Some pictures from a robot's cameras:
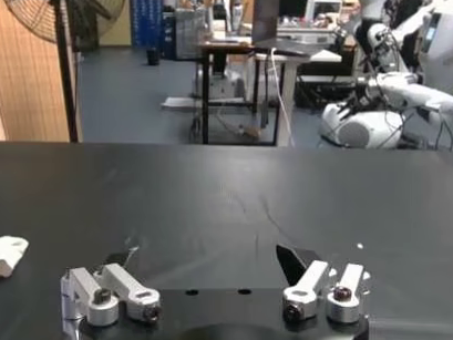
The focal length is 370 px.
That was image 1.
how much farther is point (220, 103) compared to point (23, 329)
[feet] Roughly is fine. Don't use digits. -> Eleven feet
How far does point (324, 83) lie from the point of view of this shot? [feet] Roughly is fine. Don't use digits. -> Thirteen feet
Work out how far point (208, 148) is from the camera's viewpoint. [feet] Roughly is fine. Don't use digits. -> Two feet
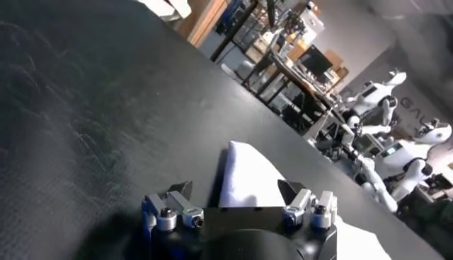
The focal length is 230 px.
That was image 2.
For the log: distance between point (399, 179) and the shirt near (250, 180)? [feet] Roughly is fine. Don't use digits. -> Six feet
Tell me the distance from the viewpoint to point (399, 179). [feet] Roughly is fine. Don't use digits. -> Six feet
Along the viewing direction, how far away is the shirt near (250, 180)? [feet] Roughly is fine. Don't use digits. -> One foot
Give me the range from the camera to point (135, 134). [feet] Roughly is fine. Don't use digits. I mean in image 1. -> Nine feet
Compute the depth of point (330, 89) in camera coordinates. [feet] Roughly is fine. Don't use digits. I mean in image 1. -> Thirteen feet
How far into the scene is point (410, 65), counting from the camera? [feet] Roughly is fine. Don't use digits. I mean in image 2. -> Nineteen feet
